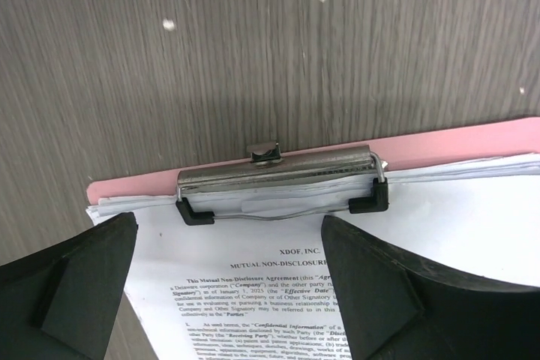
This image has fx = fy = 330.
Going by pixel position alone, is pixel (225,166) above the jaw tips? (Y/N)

Y.

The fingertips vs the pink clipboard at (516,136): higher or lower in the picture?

Lower.

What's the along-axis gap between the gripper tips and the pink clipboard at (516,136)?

About 0.006 metres.

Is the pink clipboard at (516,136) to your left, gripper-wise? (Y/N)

N.

